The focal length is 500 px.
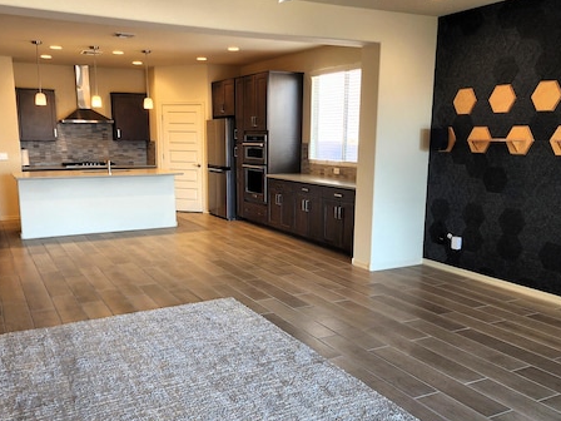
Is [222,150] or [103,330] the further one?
[222,150]

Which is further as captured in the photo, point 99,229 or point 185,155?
point 185,155

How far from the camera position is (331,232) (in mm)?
6275

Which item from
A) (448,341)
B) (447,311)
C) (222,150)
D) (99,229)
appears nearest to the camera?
(448,341)

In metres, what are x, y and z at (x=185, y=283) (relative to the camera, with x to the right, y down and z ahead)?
(-0.92, 0.71, 4.76)

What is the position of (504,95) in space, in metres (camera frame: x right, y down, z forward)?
(2.02, -1.03, 4.69)

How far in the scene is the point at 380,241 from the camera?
17.8 feet

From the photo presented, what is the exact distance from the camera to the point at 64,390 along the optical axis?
2.67 meters

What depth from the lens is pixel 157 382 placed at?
2.78 m

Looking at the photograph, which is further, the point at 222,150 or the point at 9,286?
the point at 222,150

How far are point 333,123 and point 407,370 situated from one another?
15.3 feet

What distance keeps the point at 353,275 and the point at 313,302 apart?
105 centimetres

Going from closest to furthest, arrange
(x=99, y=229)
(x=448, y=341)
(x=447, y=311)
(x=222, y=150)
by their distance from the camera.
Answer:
1. (x=448, y=341)
2. (x=447, y=311)
3. (x=99, y=229)
4. (x=222, y=150)

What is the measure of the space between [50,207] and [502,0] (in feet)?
18.9

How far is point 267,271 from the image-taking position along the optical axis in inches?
208

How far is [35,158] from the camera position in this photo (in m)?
9.17

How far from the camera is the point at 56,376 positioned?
2.83 meters

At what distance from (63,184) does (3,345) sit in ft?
12.6

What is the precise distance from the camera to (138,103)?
9.65m

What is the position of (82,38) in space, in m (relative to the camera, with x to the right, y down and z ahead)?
(-2.56, -2.21, 6.39)

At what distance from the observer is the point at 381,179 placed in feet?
17.4

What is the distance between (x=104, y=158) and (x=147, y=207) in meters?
2.95

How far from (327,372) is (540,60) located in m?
3.27
